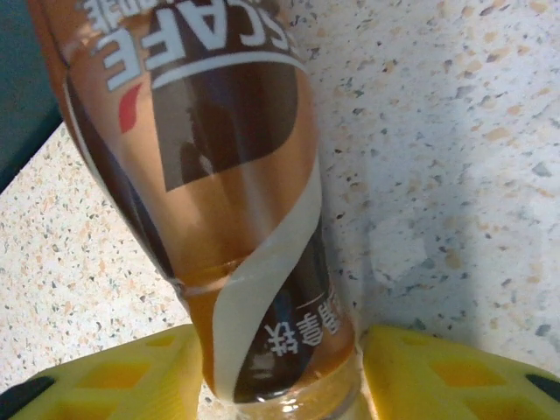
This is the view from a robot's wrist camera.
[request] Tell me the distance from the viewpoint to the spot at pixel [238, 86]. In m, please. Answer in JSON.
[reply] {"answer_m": 0.060}
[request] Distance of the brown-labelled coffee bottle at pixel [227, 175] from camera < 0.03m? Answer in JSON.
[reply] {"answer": false}
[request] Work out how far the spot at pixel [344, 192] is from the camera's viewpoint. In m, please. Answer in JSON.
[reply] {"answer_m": 0.098}
